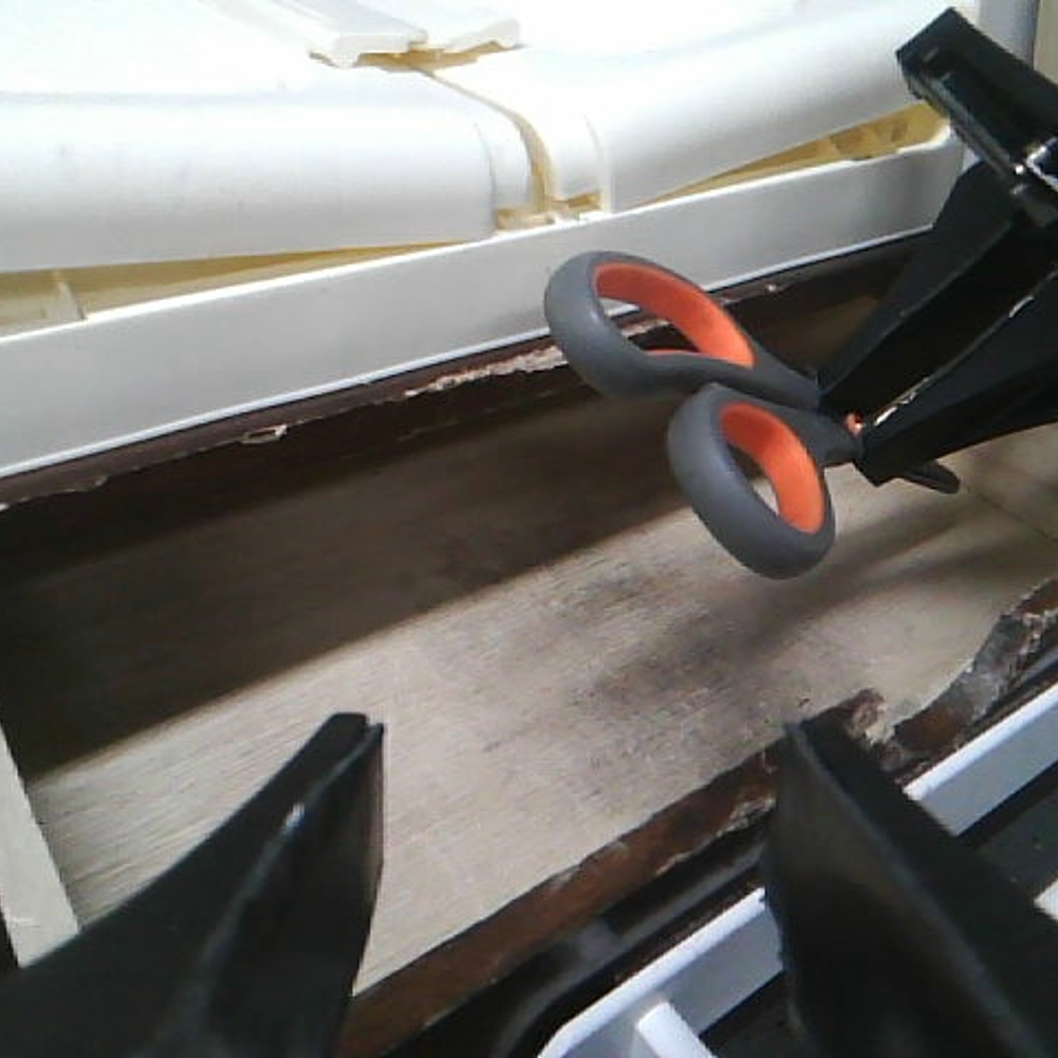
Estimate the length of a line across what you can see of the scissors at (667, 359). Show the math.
True size ≈ 7.7 cm
Edges: (568, 260), (835, 526)
Size in pixels = √((835 − 568)² + (526 − 260)²) = 377 px
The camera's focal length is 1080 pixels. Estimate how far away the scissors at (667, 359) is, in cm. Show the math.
Distance = focal length × true size ÷ size in pixels = 1080 × 7.7 ÷ 377 = 22.1 cm
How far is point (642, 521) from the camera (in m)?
0.364
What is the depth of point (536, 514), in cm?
36.5
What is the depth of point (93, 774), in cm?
26.5
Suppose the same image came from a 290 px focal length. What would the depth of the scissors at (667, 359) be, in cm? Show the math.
Distance = focal length × true size ÷ size in pixels = 290 × 7.7 ÷ 377 = 5.9 cm
